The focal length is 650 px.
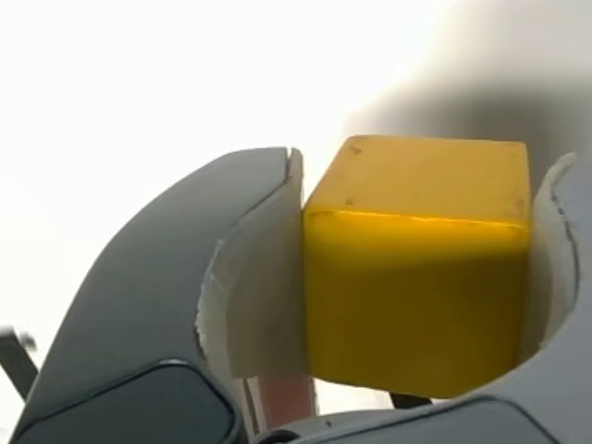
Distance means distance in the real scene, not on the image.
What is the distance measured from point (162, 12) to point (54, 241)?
0.393 ft

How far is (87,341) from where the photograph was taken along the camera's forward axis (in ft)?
0.260

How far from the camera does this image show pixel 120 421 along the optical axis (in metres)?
0.069

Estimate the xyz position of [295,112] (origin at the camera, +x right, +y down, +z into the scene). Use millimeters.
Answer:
(0, -42, 249)

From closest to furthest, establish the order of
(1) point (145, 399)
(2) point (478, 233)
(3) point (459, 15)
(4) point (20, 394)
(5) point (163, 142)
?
(1) point (145, 399) → (2) point (478, 233) → (3) point (459, 15) → (5) point (163, 142) → (4) point (20, 394)

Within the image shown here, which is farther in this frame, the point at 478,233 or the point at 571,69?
the point at 571,69

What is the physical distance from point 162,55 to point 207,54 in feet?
0.059

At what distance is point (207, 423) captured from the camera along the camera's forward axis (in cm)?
6.8

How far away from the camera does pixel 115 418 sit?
0.228 ft

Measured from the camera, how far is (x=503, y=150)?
0.426 ft

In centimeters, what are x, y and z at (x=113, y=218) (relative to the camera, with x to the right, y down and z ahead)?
(-8.0, -0.2, 28.6)

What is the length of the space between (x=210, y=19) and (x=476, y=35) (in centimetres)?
9.6

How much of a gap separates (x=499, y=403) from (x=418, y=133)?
0.191m

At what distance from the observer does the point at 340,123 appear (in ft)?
0.813

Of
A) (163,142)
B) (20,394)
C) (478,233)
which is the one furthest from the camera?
(20,394)

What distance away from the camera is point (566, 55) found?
0.223 meters

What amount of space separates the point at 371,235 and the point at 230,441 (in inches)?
2.14

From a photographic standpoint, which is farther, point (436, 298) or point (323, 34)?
point (323, 34)

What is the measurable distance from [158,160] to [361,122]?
8.6 centimetres

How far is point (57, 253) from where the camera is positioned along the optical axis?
11.79 inches

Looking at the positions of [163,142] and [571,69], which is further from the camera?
[163,142]

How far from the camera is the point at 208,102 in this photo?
0.832 feet

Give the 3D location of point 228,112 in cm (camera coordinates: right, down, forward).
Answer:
(-2.6, -4.3, 25.4)
